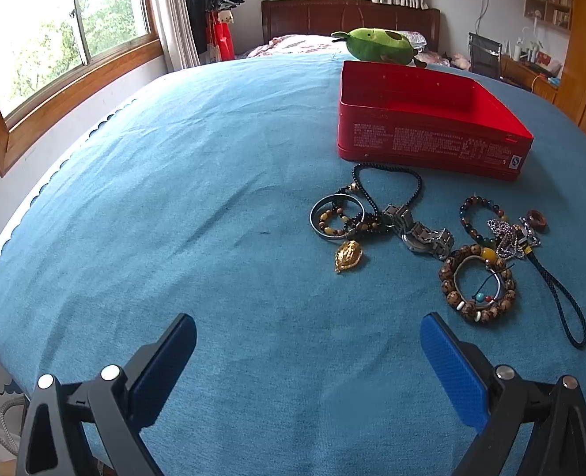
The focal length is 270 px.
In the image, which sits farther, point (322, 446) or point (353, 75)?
point (353, 75)

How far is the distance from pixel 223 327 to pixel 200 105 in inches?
17.62

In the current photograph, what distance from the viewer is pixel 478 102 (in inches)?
13.88

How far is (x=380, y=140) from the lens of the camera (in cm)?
27.2

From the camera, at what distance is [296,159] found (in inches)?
11.99

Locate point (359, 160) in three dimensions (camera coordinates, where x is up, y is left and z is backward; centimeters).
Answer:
(8.9, -7.6, -29.8)

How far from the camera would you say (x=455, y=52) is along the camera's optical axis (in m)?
2.020

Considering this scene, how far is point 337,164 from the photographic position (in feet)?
0.962

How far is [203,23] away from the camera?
1732 millimetres

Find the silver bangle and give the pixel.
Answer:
[336,218]

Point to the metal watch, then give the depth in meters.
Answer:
[422, 232], 0.214 meters

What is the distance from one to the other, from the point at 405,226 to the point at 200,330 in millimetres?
184

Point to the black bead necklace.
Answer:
(389, 182)

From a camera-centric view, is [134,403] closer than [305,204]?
Yes

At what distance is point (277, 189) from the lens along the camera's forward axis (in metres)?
0.272

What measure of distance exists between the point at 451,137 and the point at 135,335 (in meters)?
0.361

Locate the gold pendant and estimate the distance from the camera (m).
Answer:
(349,257), 0.208 m

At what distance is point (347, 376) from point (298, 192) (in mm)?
177

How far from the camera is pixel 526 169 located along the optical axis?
11.00 inches

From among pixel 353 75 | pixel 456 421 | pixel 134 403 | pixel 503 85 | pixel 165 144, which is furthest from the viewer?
pixel 503 85

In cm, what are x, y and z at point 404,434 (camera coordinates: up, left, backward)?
(-12.1, -6.7, -12.4)
